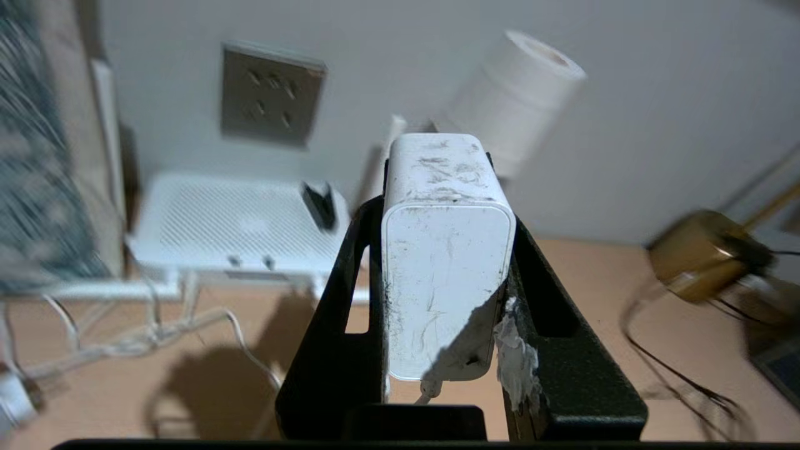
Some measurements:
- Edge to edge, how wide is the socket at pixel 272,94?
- 3.4 inches
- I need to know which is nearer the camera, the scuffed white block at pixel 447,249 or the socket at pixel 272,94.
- the scuffed white block
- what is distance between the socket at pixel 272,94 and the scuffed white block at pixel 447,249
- 12.9 inches
